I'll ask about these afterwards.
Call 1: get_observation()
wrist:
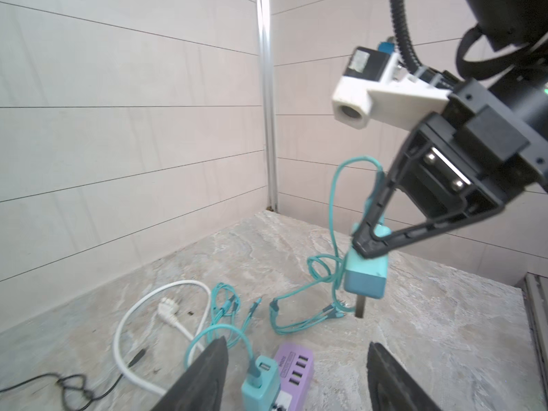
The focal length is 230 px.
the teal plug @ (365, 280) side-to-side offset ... right by 0.048 m
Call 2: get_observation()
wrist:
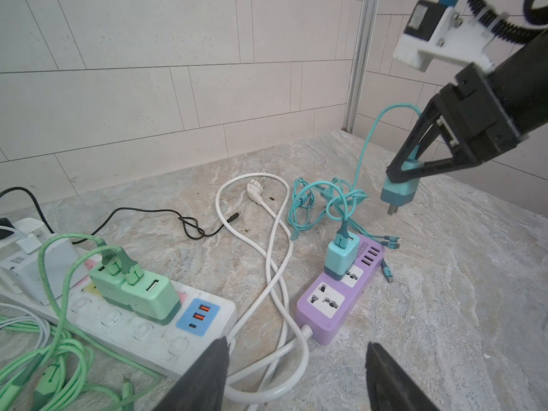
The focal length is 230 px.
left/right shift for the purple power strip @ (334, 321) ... right by 0.045 m
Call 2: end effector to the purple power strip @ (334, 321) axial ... 0.116 m
